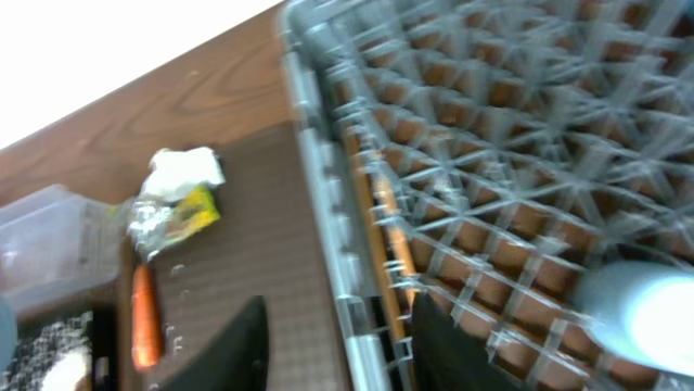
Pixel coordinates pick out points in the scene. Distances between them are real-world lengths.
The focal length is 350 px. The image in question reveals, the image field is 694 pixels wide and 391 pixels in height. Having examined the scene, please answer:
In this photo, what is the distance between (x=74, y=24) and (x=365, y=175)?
48.6 centimetres

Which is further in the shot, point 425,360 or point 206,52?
point 206,52

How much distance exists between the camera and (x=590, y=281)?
11.09 inches

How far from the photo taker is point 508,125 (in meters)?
0.35

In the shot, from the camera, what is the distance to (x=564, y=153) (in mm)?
323

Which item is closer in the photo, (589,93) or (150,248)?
(589,93)

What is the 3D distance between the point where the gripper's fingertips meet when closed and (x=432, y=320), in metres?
0.03

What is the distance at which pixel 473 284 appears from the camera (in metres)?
0.33

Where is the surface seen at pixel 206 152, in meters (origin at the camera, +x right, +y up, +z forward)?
(-0.188, 0.056, 0.483)

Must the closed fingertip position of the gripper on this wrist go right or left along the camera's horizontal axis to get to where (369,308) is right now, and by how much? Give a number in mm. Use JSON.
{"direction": "right", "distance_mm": 23}

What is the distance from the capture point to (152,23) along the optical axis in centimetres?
52.7

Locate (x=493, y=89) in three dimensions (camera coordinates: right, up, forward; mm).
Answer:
(159, 110, 370)

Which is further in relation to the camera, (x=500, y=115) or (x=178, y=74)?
(x=178, y=74)

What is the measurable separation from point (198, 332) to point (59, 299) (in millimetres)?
287

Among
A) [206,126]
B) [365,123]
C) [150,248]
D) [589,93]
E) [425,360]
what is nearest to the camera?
[425,360]

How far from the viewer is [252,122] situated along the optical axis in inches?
19.54

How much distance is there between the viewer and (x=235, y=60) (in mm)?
540

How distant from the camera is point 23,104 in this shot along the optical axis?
2.083ft

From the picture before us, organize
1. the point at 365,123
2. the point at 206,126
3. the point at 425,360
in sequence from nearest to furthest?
the point at 425,360
the point at 365,123
the point at 206,126

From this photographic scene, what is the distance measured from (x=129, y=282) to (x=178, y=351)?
5.45 inches

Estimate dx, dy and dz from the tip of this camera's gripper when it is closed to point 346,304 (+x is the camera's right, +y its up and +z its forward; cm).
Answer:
(0.2, -5.4, 18.7)

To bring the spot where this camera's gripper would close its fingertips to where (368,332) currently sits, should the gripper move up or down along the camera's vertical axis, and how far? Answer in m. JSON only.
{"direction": "down", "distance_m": 0.080}

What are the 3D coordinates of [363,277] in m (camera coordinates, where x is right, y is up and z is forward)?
(0.019, -0.077, 0.323)

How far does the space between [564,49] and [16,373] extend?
860mm

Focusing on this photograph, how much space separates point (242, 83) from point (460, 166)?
1.125ft

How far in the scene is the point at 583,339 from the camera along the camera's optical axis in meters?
0.29

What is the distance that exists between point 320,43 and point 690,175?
0.38 meters
